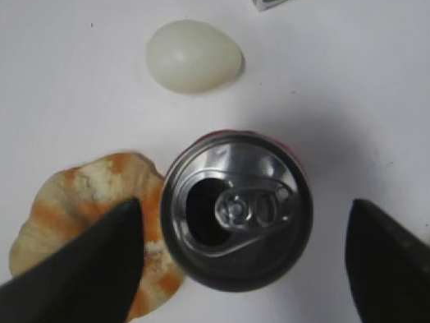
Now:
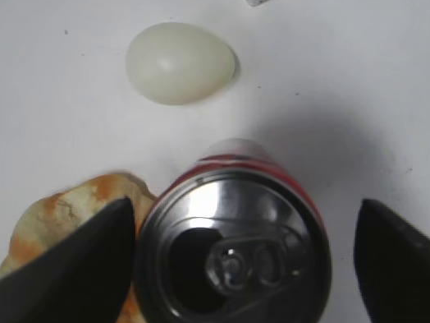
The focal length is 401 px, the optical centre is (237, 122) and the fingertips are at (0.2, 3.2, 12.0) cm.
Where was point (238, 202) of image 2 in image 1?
[244, 160]
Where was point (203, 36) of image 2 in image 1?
[214, 34]
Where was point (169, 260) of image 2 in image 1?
[186, 205]
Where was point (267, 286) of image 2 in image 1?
[262, 226]
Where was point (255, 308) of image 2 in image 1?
[253, 244]
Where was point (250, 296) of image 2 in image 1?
[249, 232]
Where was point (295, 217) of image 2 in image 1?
[287, 175]
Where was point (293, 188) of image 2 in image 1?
[288, 153]
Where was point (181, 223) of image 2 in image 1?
[198, 174]
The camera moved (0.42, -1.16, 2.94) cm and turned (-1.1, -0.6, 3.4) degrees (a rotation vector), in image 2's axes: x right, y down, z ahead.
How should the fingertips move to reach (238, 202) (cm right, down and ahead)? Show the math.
Same point in image 1: (244, 160)
Lens distortion: small
Corrected for the turn = (244, 160) rotated by (1.1, 0.6, -3.4) degrees = (250, 152)
Disparity in y = 152 - 202 = -50 px
Pixels from centre = 152 - 122 = 30 px
Depth = (focal length * move down - pixels from centre * move ahead) / disparity = (401 * (-1.16) - 30 * 2.94) / (-50) = (-465.16 - 88.2) / (-50) = -553.36 / (-50) = 11.1 cm
Right of the camera = (x - centre x) * depth / focal length = (238 - 237) * 11.1 / 401 = 0.0 cm
Down from the camera = (y - centre y) * depth / focal length = (202 - 122) * 11.1 / 401 = 2.2 cm
Offset = (right, down, depth) - fingertips = (0.0, 2.2, 11.1) - (0.2, 3.2, 12.0) = (-0.2, -1.0, -0.9) cm
Would closing now pinch that exact spot? maybe
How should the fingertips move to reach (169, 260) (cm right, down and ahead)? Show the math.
Same point in image 1: (186, 205)
Lens distortion: small
Corrected for the turn = (186, 205) rotated by (1.1, 0.6, -3.4) degrees = (195, 200)
Disparity in y = 200 - 260 = -60 px
Pixels from centre = 200 - 122 = 78 px
Depth = (focal length * move down - pixels from centre * move ahead) / disparity = (401 * (-1.16) - 78 * 2.94) / (-60) = (-465.16 - 229.32) / (-60) = -694.48 / (-60) = 11.6 cm
Right of the camera = (x - centre x) * depth / focal length = (169 - 237) * 11.6 / 401 = -2.0 cm
Down from the camera = (y - centre y) * depth / focal length = (260 - 122) * 11.6 / 401 = 4.0 cm
Offset = (right, down, depth) - fingertips = (-2.0, 4.0, 11.6) - (0.2, 3.2, 12.0) = (-2.2, 0.8, -0.4) cm
Would closing now pinch that exact spot? maybe
